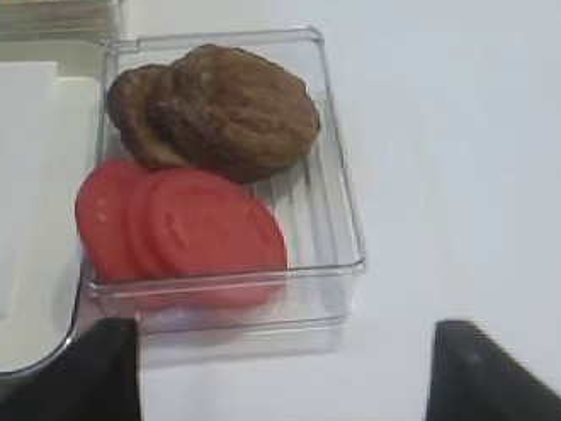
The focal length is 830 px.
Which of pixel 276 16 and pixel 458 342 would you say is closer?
pixel 458 342

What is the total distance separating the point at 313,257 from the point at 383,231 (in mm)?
44

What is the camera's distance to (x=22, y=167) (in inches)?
19.42

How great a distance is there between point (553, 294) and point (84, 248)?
24.2 centimetres

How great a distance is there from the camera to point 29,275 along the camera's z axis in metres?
0.441

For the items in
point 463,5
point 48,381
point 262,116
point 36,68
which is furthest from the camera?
point 463,5

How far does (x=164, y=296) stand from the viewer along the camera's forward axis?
1.289 feet

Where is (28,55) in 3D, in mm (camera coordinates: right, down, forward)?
(-166, -102, 550)

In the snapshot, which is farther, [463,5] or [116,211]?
[463,5]

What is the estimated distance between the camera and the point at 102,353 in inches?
4.05

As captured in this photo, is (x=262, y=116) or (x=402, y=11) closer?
(x=262, y=116)

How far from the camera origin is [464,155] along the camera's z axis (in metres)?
0.504

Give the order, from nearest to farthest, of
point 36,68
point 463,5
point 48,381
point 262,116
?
point 48,381 < point 262,116 < point 36,68 < point 463,5

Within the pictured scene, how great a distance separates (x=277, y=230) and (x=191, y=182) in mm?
56

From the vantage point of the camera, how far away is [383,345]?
0.416 metres

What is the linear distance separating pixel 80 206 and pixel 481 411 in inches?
12.73

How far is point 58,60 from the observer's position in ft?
1.798

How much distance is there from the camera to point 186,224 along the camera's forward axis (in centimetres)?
41.2

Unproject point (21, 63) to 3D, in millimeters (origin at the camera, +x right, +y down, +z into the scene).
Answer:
(-171, -97, 552)

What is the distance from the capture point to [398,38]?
0.577 m

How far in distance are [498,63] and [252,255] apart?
0.242 meters

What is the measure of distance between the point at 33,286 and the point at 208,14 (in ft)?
0.822

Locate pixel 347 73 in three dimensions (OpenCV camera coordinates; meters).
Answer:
(0.045, -0.091, 0.553)
